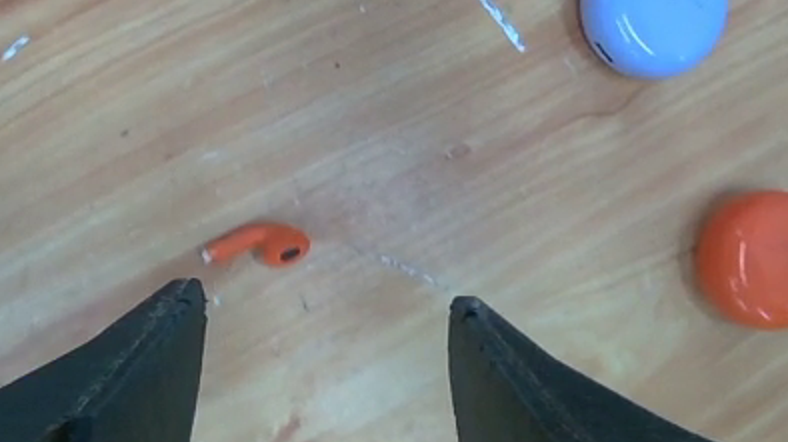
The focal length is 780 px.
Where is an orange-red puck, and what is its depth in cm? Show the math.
Position in the image: (767, 249)
Edge pixels: (767, 191), (767, 329)
Span in the image = 329 − 191 = 138 px
True span ≈ 4.8 cm
Distance = focal length × true span / span in the image = 780 × 4.8 / 138 = 27.1 cm
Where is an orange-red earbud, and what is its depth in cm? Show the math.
Position in the image: (283, 245)
Edge pixels: (213, 241), (309, 247)
Span in the image = √((309 − 213)² + (247 − 241)²) = 96 px
True span ≈ 3.0 cm
Distance = focal length × true span / span in the image = 780 × 3.0 / 96 = 24.4 cm
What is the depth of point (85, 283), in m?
0.240
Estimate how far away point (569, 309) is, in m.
0.271
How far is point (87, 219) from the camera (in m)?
0.240
